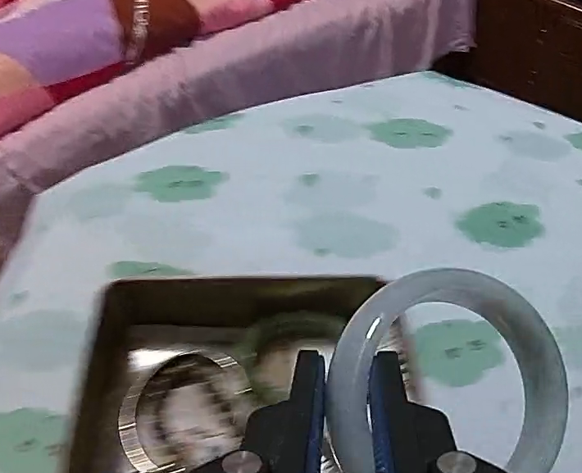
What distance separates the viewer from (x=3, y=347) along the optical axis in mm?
257

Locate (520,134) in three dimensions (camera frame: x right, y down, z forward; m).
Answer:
(0.200, -0.091, 0.404)

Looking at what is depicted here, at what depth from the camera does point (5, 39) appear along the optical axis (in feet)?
2.35

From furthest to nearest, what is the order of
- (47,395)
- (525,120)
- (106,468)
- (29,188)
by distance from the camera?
(29,188) > (525,120) > (47,395) > (106,468)

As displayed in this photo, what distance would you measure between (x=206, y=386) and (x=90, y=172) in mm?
215

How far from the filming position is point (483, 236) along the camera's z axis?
0.32 metres

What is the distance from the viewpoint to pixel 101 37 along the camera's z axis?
31.40 inches

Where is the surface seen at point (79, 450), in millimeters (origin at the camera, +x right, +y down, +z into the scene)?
(-92, 90, 187)

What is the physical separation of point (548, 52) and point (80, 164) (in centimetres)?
136.0

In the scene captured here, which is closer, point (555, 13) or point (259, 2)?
point (259, 2)

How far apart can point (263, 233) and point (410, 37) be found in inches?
45.22

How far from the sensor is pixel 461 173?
1.205 ft

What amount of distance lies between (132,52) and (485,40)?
3.851ft

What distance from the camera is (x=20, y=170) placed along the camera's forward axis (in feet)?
2.29

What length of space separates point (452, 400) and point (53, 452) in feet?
0.66

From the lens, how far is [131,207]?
342 millimetres

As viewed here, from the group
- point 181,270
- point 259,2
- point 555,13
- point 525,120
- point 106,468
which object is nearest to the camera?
point 106,468

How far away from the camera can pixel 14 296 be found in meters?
0.29

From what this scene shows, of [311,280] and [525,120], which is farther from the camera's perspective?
[525,120]

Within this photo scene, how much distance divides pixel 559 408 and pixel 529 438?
0.038 feet

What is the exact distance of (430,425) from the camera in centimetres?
9.0

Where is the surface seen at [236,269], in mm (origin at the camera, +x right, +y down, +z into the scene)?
(-33, 20, 306)

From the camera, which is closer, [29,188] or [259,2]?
[29,188]
